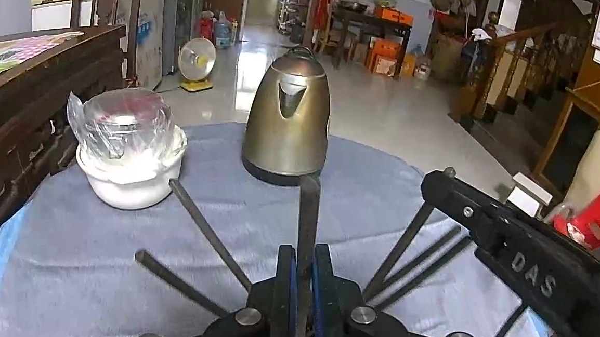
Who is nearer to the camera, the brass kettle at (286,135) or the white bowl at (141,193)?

white bowl

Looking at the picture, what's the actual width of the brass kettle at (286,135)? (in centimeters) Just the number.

13.3

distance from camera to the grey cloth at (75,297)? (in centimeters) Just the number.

29.7

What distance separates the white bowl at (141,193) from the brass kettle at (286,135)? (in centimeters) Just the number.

24.5

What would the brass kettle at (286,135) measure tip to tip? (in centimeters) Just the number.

23.9

